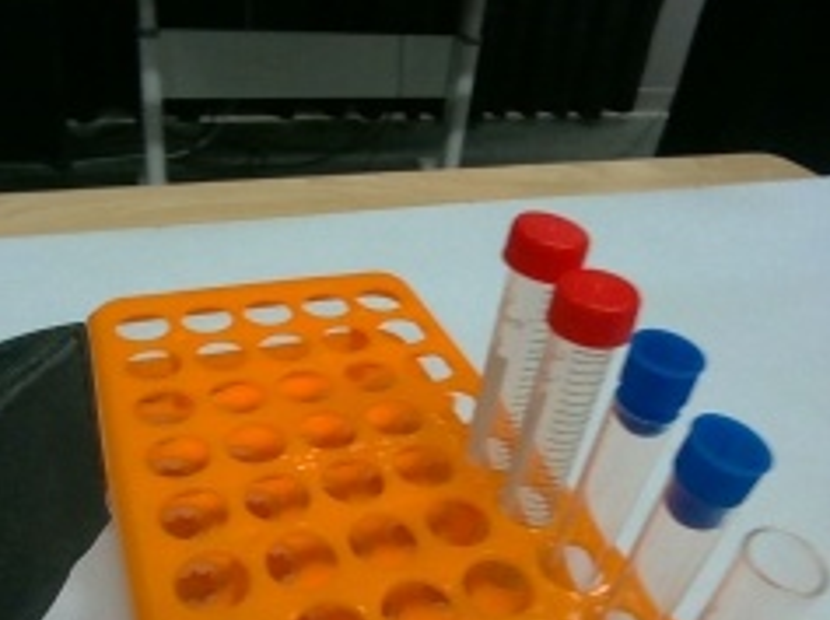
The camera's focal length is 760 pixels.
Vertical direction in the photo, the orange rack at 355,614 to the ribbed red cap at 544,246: up.
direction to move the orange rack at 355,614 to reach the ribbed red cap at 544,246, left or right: right
